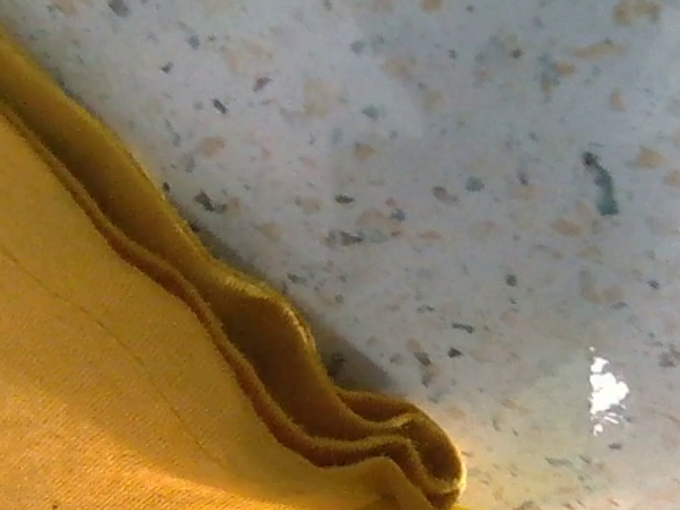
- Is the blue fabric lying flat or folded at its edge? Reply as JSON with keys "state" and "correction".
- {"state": "folded at its edge", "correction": "The fabric is mustard yellow, not blue."}
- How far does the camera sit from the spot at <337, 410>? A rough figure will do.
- 8 centimetres.
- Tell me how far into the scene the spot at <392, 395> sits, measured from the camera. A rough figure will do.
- 9 centimetres.
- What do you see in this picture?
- A piece of yellow-orange cloth with wavy, layered folds along its edge rests on a light, speckled surface that has a bright glint of light on it.
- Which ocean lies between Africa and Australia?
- The Indian Ocean lies between Africa and Australia.
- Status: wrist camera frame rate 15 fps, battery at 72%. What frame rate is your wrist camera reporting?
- 15 fps
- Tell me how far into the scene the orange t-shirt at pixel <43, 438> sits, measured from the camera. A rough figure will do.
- 9 centimetres.
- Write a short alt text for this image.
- Folded mustard-yellow fabric lying on a pale speckled surface.
